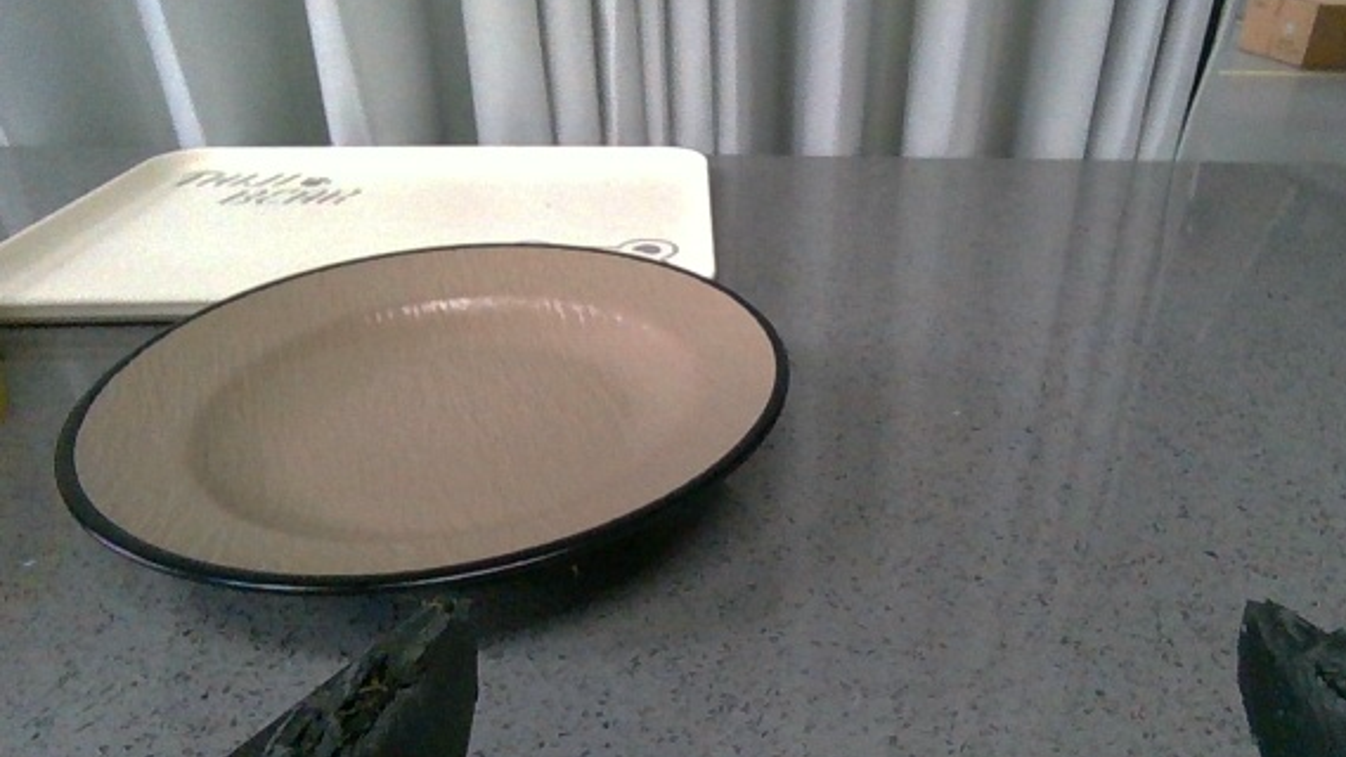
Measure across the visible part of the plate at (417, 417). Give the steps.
True span ≈ 21.0 cm
Opposite edges: (58, 471), (786, 363)
Span in pixels = √((786 − 58)² + (471 − 363)²) = 736 px
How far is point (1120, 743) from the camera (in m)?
0.24
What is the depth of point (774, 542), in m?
0.31
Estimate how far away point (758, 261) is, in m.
0.53
